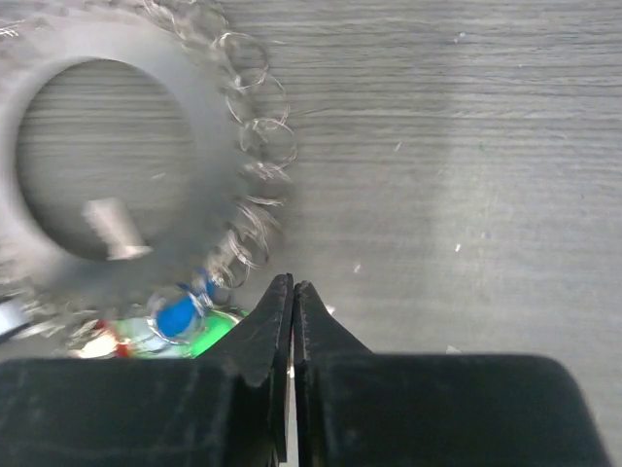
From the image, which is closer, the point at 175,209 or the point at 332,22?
the point at 332,22

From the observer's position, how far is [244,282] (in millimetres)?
194

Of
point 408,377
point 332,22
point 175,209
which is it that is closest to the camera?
point 408,377

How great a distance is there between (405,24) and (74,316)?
0.650ft

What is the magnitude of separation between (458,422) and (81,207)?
0.201 metres

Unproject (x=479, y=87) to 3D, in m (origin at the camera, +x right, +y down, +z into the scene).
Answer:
(0.067, -0.058, 0.169)

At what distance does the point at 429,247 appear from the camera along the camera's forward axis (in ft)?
0.604

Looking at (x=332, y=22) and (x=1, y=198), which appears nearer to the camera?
(x=332, y=22)

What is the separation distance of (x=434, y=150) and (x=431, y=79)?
0.028 metres

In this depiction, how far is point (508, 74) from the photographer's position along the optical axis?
0.168 m

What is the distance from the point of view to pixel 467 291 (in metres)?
0.187

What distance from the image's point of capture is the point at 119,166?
0.187m

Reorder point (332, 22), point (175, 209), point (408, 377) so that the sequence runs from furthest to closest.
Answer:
1. point (175, 209)
2. point (332, 22)
3. point (408, 377)

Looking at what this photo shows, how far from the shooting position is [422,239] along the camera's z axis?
184 millimetres

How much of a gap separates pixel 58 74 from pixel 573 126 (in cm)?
21.8

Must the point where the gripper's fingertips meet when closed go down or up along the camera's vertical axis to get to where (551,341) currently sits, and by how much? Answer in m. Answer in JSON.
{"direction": "down", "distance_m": 0.029}

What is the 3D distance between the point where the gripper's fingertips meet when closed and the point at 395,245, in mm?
58

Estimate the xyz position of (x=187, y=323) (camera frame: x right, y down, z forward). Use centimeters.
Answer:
(-5.7, 4.1, 19.1)

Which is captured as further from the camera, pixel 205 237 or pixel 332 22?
pixel 205 237

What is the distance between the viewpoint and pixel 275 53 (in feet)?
0.566

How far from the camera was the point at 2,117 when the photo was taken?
18.6cm

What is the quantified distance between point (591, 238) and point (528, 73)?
0.074m

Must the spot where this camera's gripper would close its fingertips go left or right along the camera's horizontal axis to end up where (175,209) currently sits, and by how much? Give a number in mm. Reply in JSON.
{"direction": "left", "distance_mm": 55}

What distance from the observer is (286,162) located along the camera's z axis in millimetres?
181

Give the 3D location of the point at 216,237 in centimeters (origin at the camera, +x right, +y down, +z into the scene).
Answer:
(-4.3, 0.2, 19.0)

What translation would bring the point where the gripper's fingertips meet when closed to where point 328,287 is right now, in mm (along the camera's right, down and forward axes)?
(15, 5, 42)

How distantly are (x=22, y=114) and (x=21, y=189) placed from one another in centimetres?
3.4
